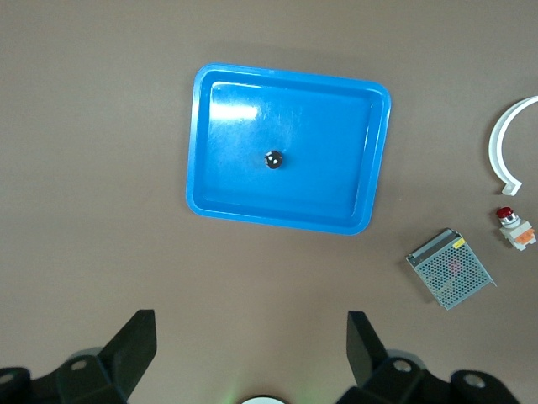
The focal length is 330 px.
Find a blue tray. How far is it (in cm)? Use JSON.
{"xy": [325, 124], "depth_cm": 58.0}
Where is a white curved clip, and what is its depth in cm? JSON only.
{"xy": [513, 187], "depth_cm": 57.1}
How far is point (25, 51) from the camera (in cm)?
57.1
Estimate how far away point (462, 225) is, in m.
0.610
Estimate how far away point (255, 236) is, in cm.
62.5
